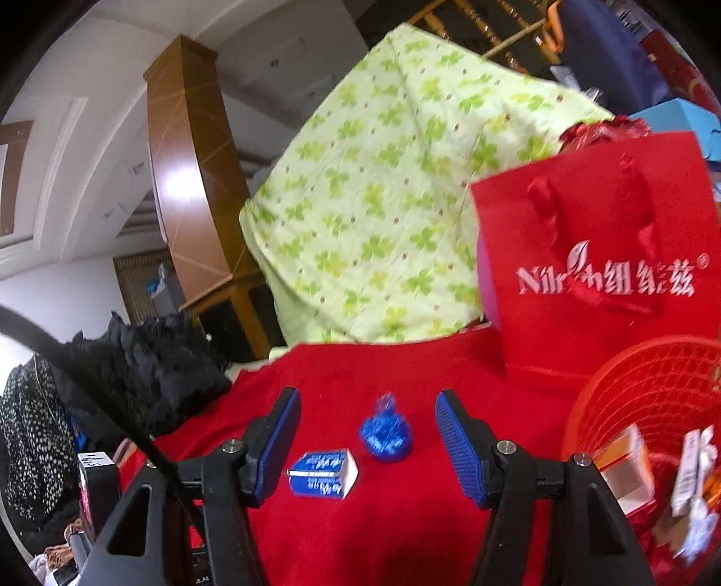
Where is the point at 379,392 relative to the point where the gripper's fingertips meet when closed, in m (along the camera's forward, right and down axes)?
(0.469, 0.029, 0.126)

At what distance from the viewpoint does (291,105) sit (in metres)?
2.469

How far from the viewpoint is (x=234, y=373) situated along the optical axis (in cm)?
101.4

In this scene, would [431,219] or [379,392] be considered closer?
[379,392]

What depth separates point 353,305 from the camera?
3.309 ft

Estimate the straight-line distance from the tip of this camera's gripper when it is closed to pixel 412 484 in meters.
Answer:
0.256

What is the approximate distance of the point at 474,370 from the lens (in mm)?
519

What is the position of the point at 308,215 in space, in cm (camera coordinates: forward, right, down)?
(110.7, -24.4, -43.8)

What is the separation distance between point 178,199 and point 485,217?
1341mm

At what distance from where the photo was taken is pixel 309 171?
42.24 inches

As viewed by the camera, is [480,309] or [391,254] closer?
[480,309]

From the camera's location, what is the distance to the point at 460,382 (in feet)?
1.632

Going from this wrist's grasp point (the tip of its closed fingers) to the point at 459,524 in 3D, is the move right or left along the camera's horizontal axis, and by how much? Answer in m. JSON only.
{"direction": "right", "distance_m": 0.098}

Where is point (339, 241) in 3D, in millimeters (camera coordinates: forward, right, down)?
(1083, -104, -308)

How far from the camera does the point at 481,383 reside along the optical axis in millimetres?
457

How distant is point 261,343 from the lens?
3.771 ft

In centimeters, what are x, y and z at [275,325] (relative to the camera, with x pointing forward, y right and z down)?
(124.5, -42.0, 3.3)

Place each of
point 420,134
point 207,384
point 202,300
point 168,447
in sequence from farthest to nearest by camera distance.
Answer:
point 202,300 → point 420,134 → point 207,384 → point 168,447

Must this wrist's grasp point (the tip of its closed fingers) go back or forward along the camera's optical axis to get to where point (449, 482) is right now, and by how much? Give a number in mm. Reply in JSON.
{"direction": "forward", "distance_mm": 156}

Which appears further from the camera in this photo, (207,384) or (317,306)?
(317,306)

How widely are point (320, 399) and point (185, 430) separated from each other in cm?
42.0

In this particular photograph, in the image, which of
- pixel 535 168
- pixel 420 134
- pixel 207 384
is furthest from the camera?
pixel 420 134

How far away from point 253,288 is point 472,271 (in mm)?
910

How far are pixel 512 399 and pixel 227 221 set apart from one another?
4.171 ft

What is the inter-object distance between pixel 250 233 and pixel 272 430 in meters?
1.266

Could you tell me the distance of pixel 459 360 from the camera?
1.927 ft

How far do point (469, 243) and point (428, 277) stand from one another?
0.647ft
